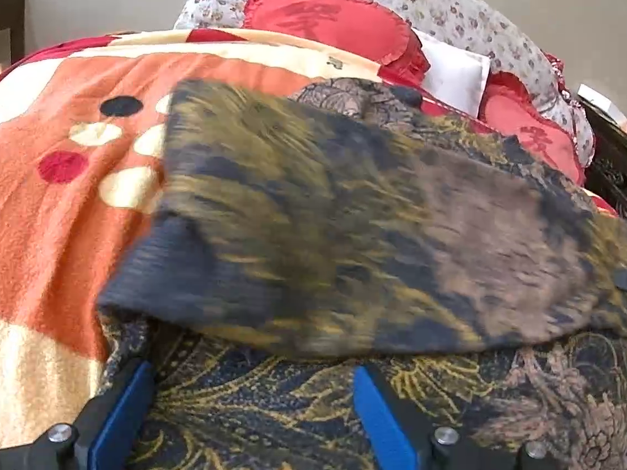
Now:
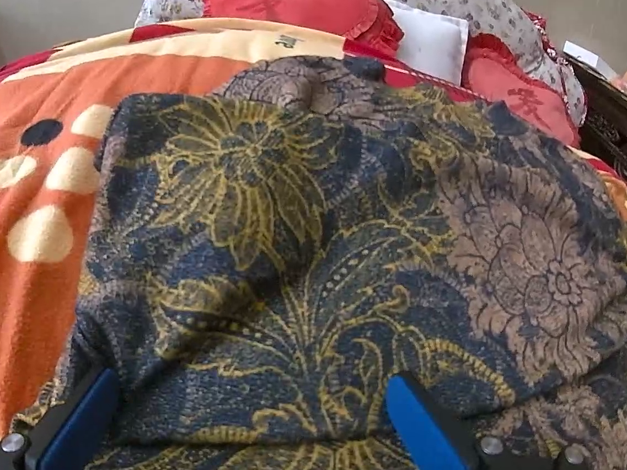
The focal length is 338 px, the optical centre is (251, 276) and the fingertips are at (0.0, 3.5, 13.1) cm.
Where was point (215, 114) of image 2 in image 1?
[279, 114]
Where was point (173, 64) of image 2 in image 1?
[243, 68]
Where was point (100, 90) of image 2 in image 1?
[178, 79]
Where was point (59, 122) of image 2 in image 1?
[139, 100]
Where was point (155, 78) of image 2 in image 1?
[229, 78]
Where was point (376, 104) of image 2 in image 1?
[414, 126]
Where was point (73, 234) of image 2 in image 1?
[165, 193]
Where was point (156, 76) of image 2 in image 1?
[229, 76]
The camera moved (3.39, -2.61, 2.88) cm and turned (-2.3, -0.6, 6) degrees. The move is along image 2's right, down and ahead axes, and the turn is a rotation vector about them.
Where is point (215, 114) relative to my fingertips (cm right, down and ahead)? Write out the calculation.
Match in image 1: (279, 114)
Lens distortion: too large to triangulate
Depth by eye ~ 14.1 cm
Right of the camera ~ -1.6 cm
Down from the camera ~ -7.4 cm
Offset = (right, down, depth) - fingertips = (-1.6, -7.4, 14.1) - (0.0, 3.5, 13.1) = (-1.6, -10.9, 1.0) cm
Is that point where the fingertips would close? no
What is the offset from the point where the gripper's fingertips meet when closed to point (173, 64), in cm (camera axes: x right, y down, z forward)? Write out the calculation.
Match in image 1: (243, 68)
Lens distortion: too large to triangulate
Depth by eye ~ 20.7 cm
Right of the camera ~ -5.6 cm
Down from the camera ~ -15.5 cm
Offset = (right, down, depth) - fingertips = (-5.6, -15.5, 20.7) - (0.0, 3.5, 13.1) = (-5.6, -19.0, 7.6) cm
Is that point where the fingertips would close? no
